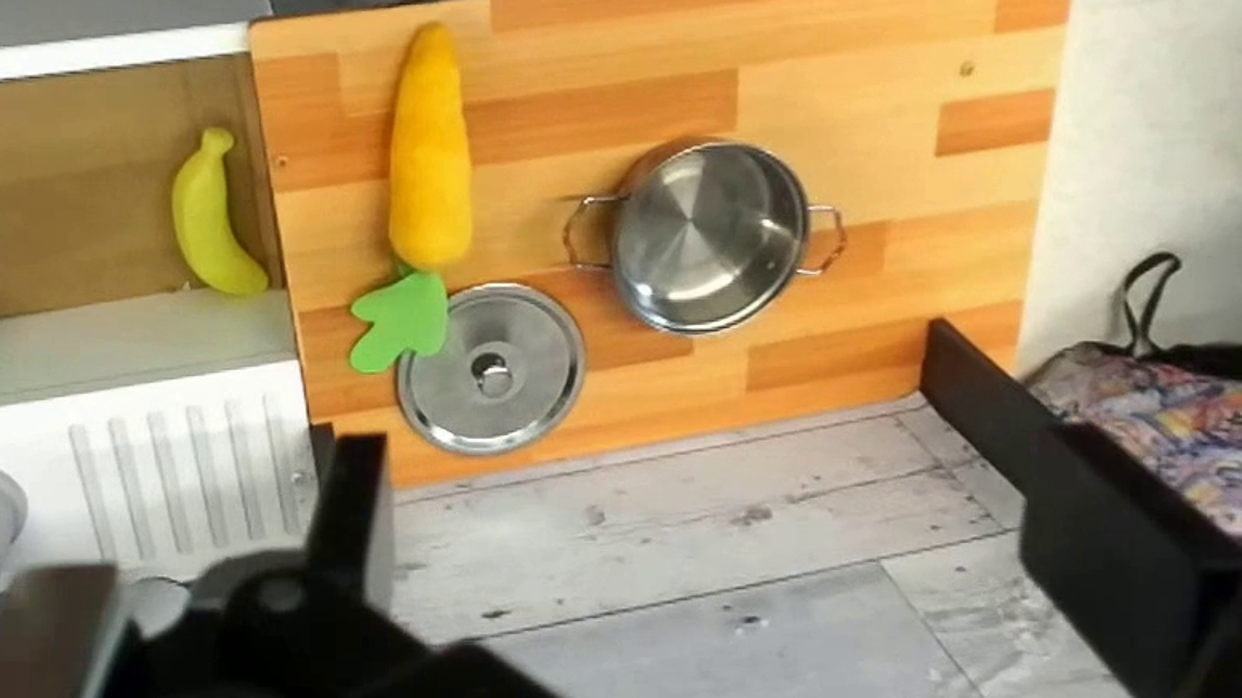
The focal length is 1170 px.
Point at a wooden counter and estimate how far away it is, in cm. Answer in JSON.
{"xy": [869, 37], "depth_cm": 56.7}
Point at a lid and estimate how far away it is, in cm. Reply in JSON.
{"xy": [516, 410], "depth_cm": 60.1}
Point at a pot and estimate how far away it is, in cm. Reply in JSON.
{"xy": [711, 237], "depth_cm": 57.2}
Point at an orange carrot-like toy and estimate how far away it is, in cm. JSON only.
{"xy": [431, 149], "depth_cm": 51.3}
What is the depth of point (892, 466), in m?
0.602
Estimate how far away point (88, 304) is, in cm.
63.6
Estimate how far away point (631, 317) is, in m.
0.600
